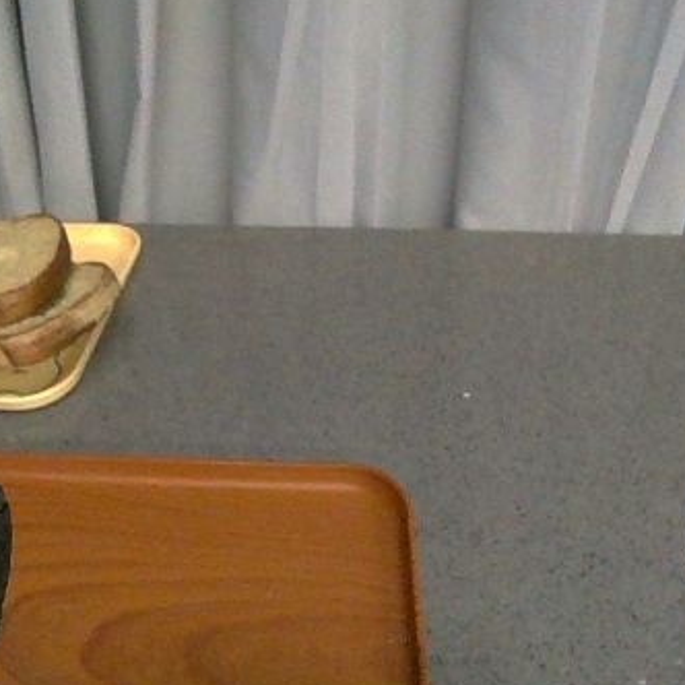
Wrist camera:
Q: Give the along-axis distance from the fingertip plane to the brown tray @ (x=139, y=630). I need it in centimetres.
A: 17.2
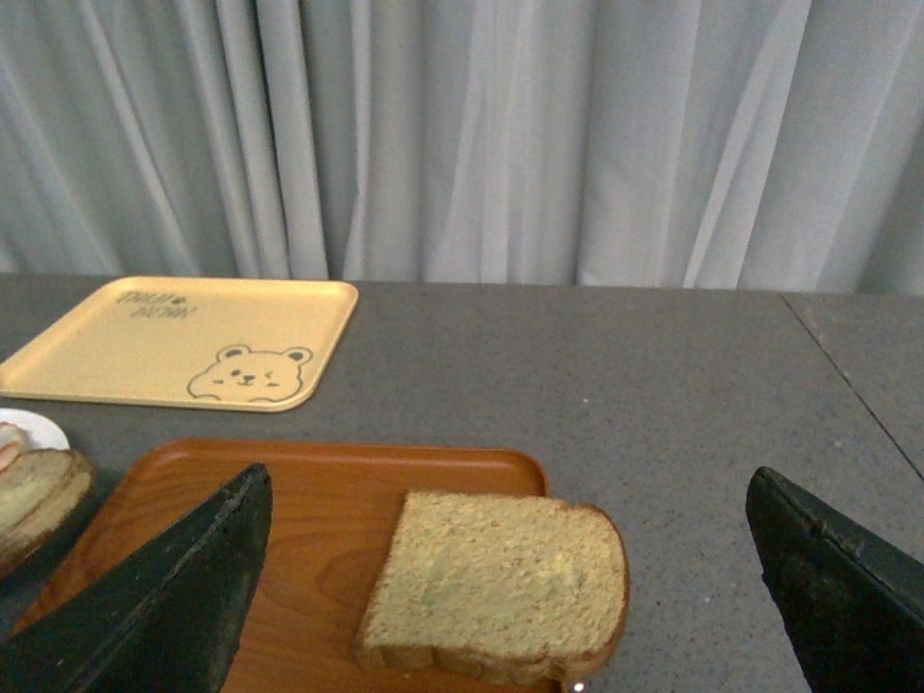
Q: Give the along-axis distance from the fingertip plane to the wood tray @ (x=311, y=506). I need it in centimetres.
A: 22.3
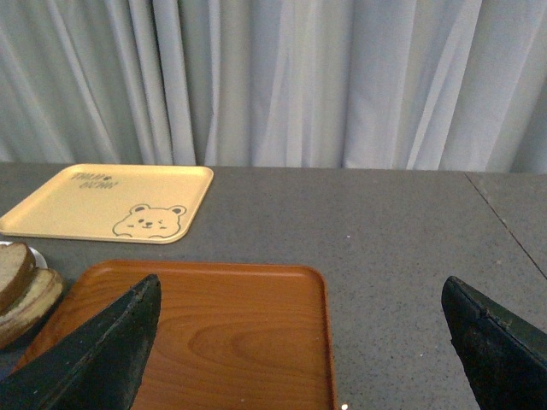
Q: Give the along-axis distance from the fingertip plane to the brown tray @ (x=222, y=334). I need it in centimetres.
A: 17.2
